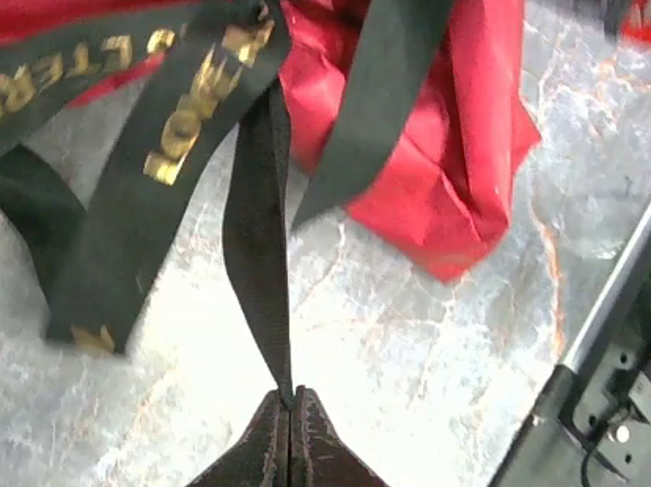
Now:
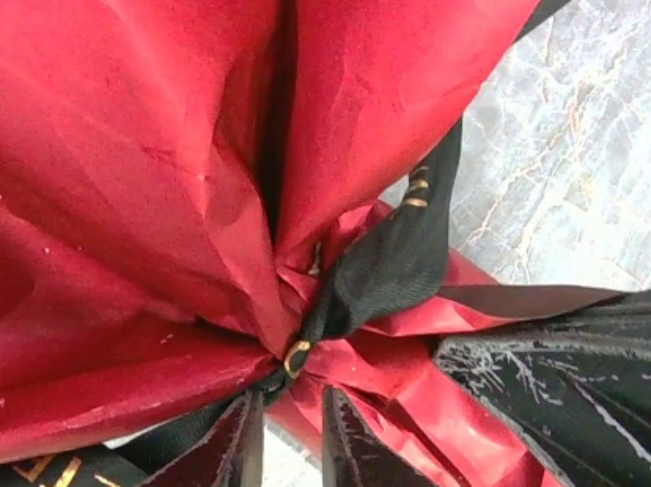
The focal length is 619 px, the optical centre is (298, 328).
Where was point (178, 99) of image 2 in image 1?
out of view
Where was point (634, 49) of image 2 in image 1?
out of view
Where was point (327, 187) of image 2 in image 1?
out of view
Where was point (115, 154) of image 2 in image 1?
out of view
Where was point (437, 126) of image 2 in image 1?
out of view
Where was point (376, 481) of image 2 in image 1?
on the gripper
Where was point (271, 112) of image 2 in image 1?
out of view
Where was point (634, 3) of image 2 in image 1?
out of view
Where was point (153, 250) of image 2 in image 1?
out of view
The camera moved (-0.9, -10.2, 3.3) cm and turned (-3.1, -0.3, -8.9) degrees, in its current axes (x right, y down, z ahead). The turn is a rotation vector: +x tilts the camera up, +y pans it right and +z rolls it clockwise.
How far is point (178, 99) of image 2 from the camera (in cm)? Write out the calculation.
In image 1: out of view, so can't triangulate
Estimated depth ≈ 9.3 cm
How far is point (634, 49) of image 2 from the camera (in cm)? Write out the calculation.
In image 1: out of view, so can't triangulate
Estimated depth ≈ 24.4 cm
